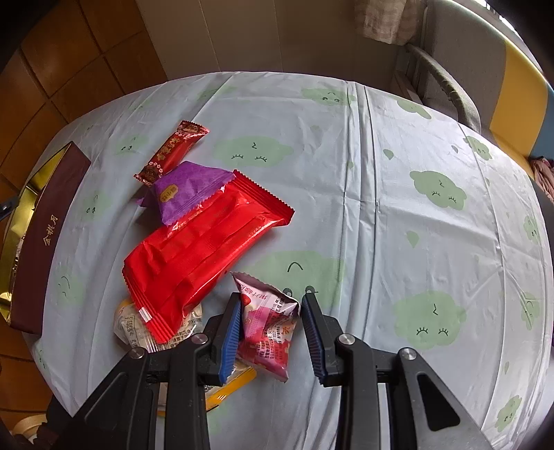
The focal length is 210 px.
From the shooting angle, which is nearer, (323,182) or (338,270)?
(338,270)

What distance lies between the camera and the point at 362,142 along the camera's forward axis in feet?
0.573

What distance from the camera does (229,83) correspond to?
0.794 feet

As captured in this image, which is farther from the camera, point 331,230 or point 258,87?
point 258,87

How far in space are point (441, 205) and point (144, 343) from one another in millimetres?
242

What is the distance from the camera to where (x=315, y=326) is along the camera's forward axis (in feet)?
0.290

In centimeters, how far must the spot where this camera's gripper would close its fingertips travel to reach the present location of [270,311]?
2.1

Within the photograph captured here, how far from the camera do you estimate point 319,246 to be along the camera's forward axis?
0.140 m

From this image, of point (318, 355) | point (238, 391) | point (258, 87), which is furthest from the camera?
point (258, 87)

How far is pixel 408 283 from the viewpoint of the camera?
124 millimetres

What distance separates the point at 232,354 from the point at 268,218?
8.3cm

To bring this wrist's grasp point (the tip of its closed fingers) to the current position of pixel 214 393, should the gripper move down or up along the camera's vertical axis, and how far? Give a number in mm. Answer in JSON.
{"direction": "down", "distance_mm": 54}

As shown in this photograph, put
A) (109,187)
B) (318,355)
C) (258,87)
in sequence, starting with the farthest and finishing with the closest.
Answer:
(258,87) → (109,187) → (318,355)

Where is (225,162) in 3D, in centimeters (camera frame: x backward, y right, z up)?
(-17.5, -4.1, 7.0)

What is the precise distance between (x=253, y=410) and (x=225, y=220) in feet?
0.399

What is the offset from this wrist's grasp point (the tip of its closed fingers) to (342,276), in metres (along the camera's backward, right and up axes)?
(-0.002, 0.044, 0.014)

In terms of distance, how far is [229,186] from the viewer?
14.9 centimetres

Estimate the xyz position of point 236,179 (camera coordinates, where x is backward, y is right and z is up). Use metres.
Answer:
(-0.155, -0.027, 0.047)

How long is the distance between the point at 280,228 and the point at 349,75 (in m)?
1.175

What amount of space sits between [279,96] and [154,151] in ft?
0.523

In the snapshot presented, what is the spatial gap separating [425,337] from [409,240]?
0.238ft

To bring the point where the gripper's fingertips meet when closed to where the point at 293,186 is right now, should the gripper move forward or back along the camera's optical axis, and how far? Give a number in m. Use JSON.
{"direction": "forward", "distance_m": 0.030}

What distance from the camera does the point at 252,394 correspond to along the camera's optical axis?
0.105 meters

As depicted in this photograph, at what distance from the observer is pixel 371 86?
0.830m

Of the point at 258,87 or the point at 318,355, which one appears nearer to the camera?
the point at 318,355

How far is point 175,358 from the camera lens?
6.3 centimetres

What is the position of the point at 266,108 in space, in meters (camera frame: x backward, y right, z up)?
(-0.204, -0.006, 0.149)
